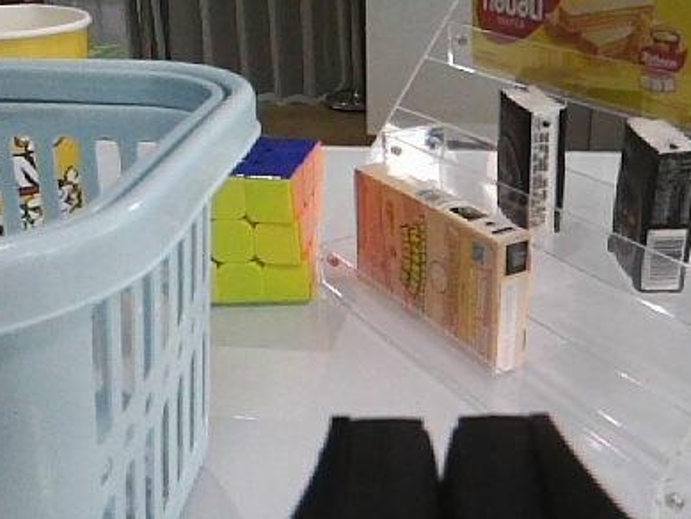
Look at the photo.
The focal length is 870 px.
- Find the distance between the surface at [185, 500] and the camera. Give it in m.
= 0.412
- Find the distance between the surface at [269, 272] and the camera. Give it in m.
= 0.579
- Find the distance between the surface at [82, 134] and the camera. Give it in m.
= 0.402
